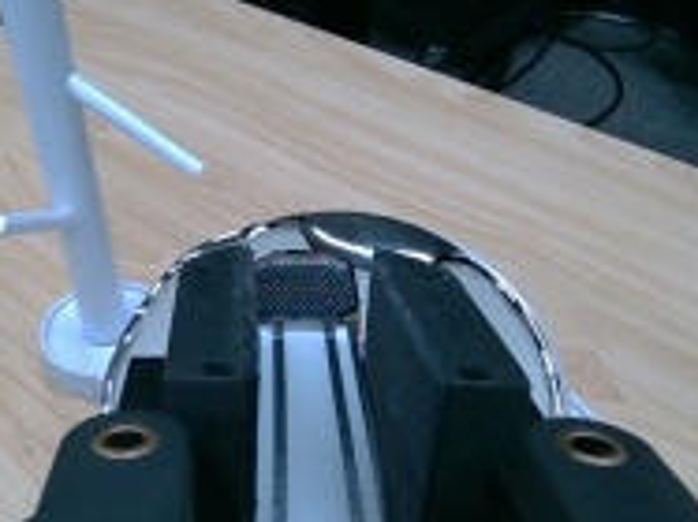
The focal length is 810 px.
How far is point (x=453, y=236) from me, looking through this camera? Answer in centimetres.
Approx. 41.9 centimeters
How far away from the viewer does point (x=24, y=434) sit? Answer in centimetres.
Approx. 32.1 centimeters
Who is nearer to the camera, point (x=91, y=464) or point (x=584, y=296)?
Point (x=91, y=464)
How far does point (x=293, y=337) lie from the point of view of this shot? Answer in centimetres.
Approx. 11.3 centimeters
